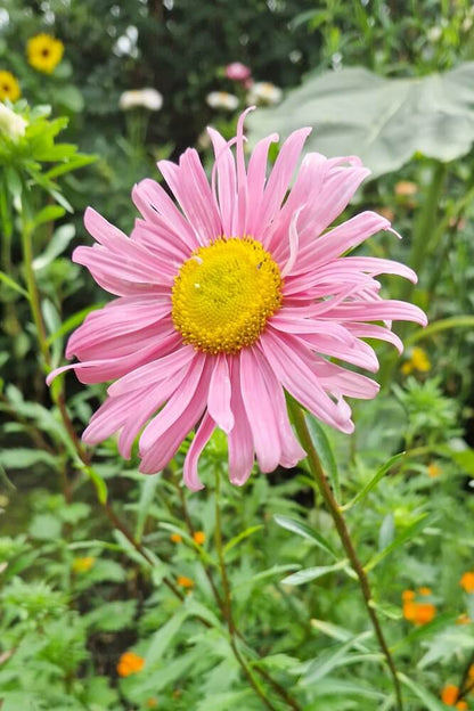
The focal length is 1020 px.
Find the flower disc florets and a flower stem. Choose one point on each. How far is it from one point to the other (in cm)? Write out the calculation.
Flower disc florets: pixel (226, 295), depth ≈ 22.6 cm
Flower stem: pixel (344, 539), depth ≈ 23.6 cm
Difference in the image plane ≈ 6.2 cm
Depth difference = 23.6 - 22.6 = 1.0 cm
Total distance = √(difference in the image plane² + depth difference²) = √(6.2² + 1.0²) = 6.3 cm
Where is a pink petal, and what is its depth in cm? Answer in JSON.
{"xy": [259, 413], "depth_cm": 21.1}
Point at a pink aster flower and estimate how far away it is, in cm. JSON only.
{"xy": [233, 307], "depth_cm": 22.5}
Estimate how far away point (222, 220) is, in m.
0.24
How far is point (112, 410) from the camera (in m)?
0.22
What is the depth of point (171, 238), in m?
0.24
